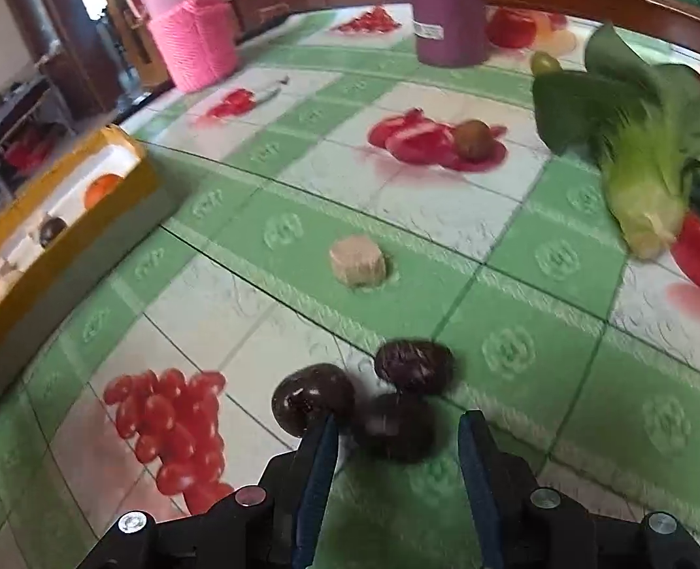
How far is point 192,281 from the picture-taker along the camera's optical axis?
19.8cm

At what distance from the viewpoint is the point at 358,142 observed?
0.786 ft

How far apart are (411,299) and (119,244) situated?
183 millimetres

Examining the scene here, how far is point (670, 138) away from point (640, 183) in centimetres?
3.2

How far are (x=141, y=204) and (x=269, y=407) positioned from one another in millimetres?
157

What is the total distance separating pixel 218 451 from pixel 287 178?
0.511 feet

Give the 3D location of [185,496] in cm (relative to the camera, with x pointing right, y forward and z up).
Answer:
(-6.6, 13.0, -7.9)

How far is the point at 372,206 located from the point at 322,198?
3.0 cm

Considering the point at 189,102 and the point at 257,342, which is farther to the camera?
the point at 189,102

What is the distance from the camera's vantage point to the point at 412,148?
22.4cm

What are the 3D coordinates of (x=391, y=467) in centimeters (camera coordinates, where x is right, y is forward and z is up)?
(1.3, 12.3, -6.1)

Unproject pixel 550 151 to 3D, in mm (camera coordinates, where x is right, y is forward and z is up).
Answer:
(114, 204, 80)

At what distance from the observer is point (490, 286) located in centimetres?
15.7

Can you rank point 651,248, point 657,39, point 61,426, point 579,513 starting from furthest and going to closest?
point 657,39 > point 61,426 > point 651,248 > point 579,513

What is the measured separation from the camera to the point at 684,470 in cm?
9.3

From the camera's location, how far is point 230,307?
0.592 feet

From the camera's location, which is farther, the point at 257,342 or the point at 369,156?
the point at 369,156

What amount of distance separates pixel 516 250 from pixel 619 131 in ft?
0.266

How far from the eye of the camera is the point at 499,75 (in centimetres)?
27.2

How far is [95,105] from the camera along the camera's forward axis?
9.741 ft

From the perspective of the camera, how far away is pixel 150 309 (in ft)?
0.634

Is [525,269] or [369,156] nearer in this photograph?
[525,269]

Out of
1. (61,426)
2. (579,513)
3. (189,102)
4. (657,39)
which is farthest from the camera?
(189,102)
